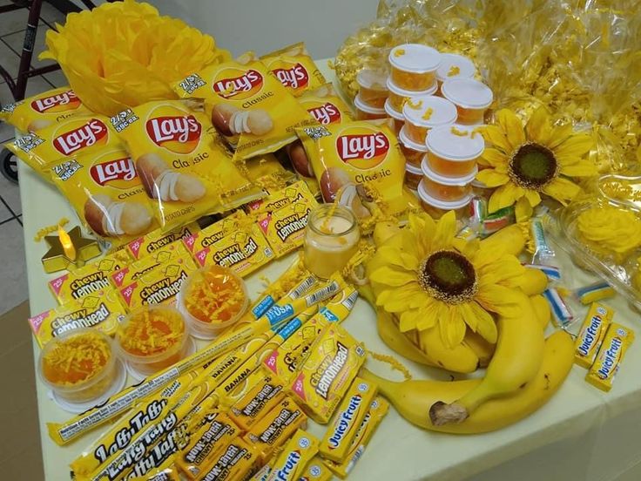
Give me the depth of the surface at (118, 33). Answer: about 1.000 m
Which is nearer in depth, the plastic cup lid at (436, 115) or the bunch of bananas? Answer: the bunch of bananas
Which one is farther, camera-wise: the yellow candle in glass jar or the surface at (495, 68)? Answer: the surface at (495, 68)
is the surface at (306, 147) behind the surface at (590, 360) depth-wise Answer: yes
